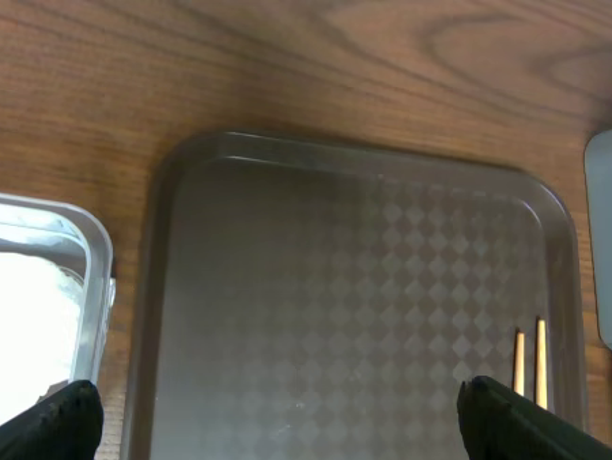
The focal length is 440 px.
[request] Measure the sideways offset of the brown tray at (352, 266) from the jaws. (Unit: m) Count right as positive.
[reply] +0.046
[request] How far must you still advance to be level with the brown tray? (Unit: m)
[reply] 0.181
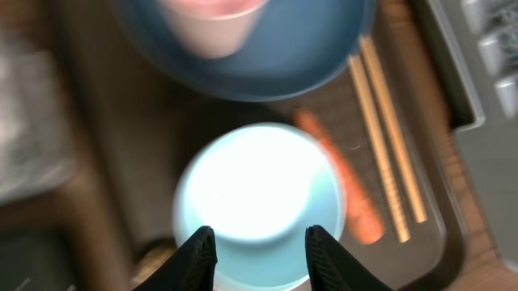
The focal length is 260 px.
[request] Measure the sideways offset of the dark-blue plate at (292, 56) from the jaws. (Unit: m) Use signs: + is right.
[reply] +0.030
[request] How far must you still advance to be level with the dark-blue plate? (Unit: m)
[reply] 0.191
